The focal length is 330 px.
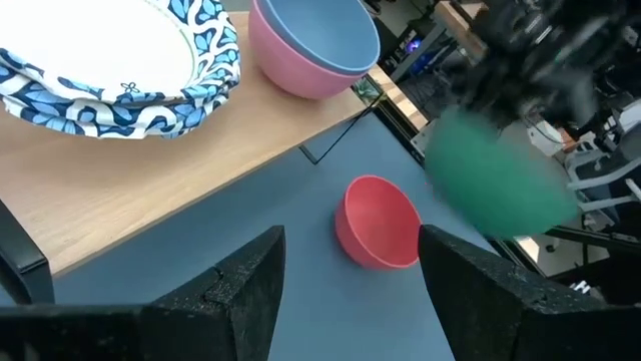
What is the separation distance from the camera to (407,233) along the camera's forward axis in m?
0.516

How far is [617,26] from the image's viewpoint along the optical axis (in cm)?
30.2

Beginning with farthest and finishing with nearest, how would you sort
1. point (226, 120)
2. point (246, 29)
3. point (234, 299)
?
point (246, 29) > point (226, 120) > point (234, 299)

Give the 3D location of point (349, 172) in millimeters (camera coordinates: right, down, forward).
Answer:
(51, -23, 649)

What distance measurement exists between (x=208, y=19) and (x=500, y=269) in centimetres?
28.3

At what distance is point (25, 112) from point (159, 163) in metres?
0.093

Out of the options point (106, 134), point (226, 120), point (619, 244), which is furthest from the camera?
point (619, 244)

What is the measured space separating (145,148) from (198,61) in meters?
0.082

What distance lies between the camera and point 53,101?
16.8cm

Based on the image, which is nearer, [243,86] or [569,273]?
[243,86]

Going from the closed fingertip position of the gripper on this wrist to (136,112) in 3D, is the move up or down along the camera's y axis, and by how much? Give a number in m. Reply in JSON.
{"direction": "up", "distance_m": 0.061}

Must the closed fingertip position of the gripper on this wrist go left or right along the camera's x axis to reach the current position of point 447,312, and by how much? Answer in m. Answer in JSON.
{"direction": "right", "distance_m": 0.023}

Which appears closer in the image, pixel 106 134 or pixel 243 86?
pixel 106 134

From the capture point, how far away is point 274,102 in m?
0.374

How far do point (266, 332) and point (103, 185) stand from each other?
0.201m

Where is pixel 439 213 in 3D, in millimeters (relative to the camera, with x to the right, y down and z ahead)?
(266, 66, 745)

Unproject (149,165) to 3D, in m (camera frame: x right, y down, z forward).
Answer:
(-0.134, -0.014, 0.249)

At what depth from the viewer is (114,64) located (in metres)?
0.235

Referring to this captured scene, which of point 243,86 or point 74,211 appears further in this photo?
point 243,86

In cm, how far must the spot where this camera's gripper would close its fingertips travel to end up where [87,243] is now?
18.3

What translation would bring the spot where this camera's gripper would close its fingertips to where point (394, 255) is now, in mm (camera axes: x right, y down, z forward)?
(100, 91, 396)

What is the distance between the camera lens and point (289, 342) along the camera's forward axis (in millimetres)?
408

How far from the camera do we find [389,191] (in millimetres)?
531

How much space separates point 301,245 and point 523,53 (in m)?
0.368

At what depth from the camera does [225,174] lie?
0.286 metres

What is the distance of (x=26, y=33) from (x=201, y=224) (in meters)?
0.268

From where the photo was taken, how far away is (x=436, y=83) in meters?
3.281
